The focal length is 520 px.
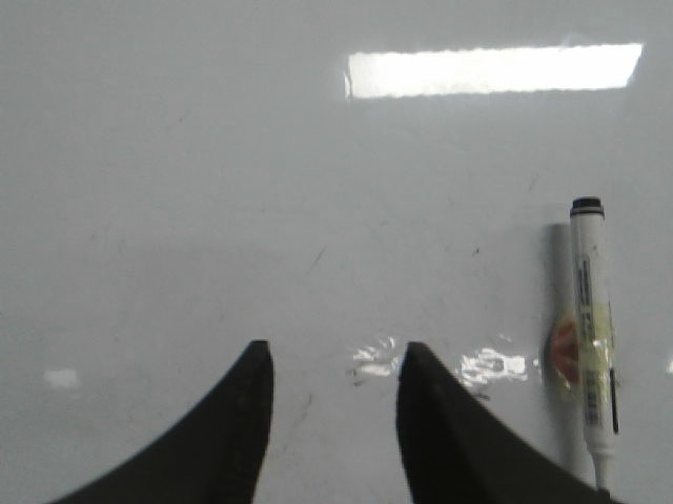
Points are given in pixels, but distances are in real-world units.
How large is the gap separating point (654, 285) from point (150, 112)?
0.924ft

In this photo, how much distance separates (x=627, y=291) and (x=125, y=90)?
0.28m

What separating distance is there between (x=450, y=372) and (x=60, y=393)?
224mm

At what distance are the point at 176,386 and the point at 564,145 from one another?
0.785ft

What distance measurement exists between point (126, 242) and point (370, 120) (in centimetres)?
14.2

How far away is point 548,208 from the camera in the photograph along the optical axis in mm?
280

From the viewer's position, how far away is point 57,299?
259 mm

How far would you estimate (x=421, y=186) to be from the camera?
0.28m

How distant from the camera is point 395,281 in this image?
0.882 ft

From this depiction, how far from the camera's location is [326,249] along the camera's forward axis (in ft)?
0.89

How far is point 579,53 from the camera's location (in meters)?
0.29

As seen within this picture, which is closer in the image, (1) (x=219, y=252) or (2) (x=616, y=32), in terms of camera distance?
(1) (x=219, y=252)

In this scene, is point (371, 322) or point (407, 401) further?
point (371, 322)

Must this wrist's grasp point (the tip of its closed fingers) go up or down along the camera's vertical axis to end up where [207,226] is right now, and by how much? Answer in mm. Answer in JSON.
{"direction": "up", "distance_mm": 35}

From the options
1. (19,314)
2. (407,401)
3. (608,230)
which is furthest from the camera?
(608,230)

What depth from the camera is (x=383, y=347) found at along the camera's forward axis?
0.26 m

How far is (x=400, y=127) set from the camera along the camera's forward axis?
28.2 centimetres

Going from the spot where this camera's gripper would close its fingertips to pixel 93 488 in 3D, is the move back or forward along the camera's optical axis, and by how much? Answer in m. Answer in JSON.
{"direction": "back", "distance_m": 0.053}

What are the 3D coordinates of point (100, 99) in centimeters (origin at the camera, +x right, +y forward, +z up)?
(-12.4, 27.5, 6.9)

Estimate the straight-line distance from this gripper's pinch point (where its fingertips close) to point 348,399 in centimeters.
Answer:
15.1

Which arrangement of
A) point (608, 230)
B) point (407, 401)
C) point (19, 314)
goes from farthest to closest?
1. point (608, 230)
2. point (19, 314)
3. point (407, 401)

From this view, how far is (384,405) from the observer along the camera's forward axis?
10.16 inches

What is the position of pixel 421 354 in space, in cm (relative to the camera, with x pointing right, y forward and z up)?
(1.8, 11.4, -2.7)

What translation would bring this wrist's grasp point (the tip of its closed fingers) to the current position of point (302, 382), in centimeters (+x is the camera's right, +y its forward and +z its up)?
(-1.7, 14.2, -4.3)

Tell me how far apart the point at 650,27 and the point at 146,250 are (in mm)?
305

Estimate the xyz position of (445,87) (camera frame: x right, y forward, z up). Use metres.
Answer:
(0.060, 0.287, 0.079)

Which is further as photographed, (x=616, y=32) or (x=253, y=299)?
(x=616, y=32)
